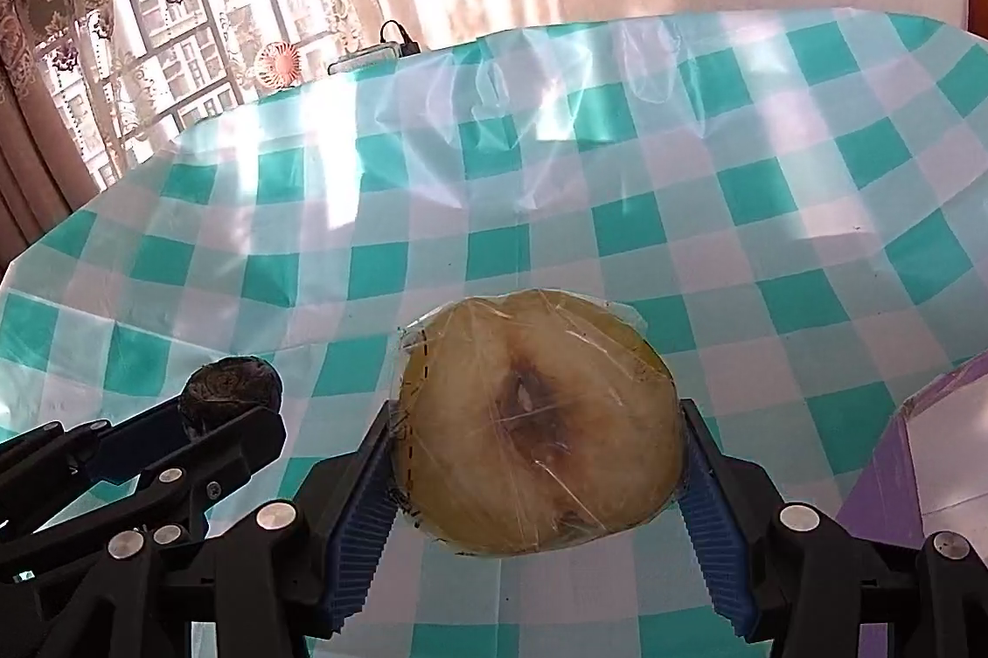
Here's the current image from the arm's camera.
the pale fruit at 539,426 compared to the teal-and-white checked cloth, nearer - the pale fruit
